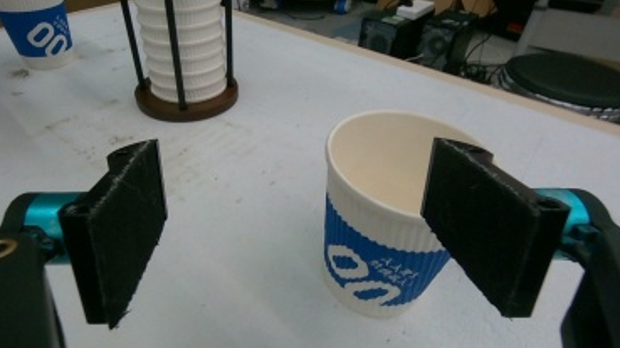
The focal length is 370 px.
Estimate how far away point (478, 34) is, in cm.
228.2
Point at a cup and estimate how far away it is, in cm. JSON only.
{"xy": [385, 253], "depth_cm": 15.4}
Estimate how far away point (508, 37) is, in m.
2.388
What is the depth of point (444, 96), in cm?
40.2
